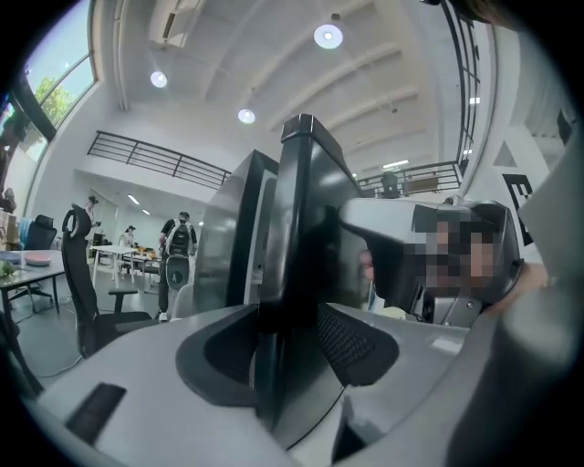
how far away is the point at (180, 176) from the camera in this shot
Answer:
About 3.20 m
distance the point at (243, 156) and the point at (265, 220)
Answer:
About 5.48 m
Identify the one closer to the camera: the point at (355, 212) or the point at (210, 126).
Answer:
The point at (355, 212)
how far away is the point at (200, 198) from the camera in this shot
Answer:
About 3.63 m
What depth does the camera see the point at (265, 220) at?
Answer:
About 0.19 m
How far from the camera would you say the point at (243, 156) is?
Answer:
About 4.52 m
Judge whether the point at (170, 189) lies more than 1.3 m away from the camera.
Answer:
Yes
